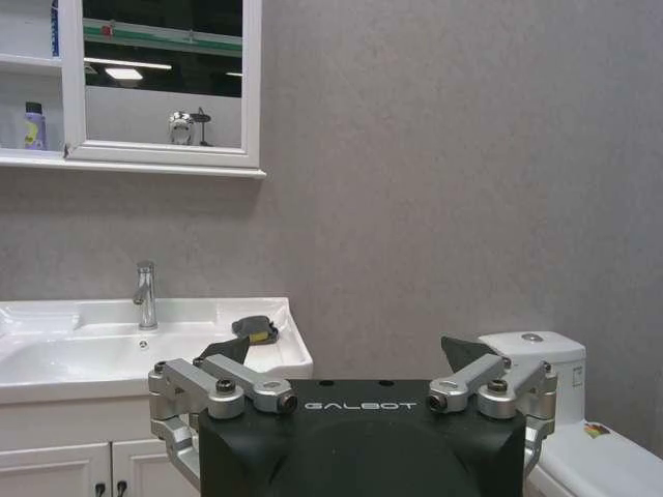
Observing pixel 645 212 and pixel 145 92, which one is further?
pixel 645 212

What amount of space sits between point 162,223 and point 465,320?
0.998m

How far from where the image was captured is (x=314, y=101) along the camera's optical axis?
1.160 m

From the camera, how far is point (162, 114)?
1.025 m

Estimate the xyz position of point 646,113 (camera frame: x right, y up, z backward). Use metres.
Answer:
(1.097, 0.476, -1.380)

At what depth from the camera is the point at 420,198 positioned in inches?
49.64

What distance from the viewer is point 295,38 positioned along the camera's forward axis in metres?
1.125

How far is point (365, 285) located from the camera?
1.262 m

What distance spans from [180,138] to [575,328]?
1.450m

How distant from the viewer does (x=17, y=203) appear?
1.039 metres

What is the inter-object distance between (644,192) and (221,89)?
1.465 metres

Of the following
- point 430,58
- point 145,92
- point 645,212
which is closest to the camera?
point 145,92

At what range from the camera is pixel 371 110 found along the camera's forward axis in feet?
3.919

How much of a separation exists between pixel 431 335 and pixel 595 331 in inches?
25.45

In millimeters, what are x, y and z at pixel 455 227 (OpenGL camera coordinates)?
(409, 78, -1297)

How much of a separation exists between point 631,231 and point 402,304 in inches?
35.07

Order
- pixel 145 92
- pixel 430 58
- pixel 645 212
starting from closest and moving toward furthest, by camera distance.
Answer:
pixel 145 92 < pixel 430 58 < pixel 645 212

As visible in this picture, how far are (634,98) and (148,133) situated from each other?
1.550 metres

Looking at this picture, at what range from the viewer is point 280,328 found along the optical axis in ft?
3.548

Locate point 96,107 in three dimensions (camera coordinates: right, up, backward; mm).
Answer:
(-568, 356, -986)

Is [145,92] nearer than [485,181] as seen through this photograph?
Yes

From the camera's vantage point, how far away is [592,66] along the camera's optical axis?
4.312ft

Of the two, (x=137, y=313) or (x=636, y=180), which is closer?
(x=137, y=313)
